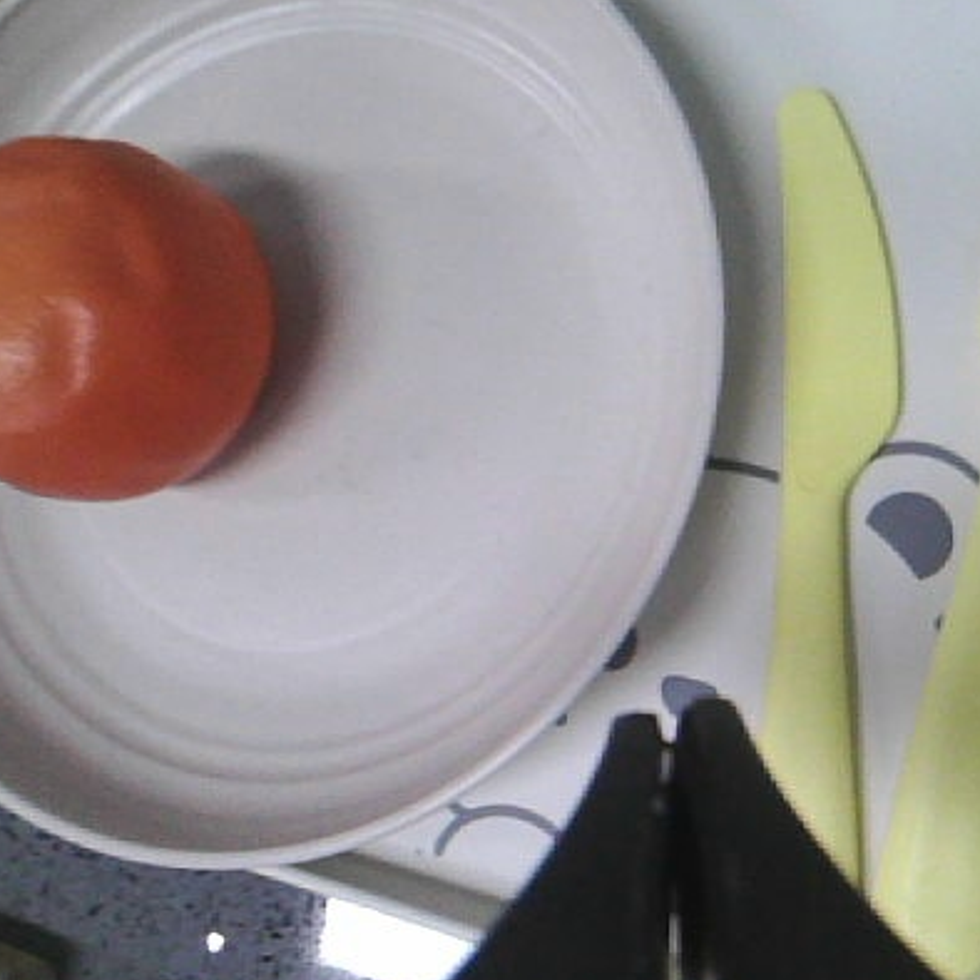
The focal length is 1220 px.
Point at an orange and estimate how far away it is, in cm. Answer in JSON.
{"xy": [75, 297], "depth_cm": 21.8}
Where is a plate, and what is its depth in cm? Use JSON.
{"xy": [242, 667], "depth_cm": 26.4}
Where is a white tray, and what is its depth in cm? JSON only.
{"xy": [943, 16], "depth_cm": 25.0}
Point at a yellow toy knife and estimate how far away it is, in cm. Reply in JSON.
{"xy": [844, 369], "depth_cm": 24.1}
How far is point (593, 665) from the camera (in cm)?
22.5
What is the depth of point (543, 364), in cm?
25.9
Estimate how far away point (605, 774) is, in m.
0.098
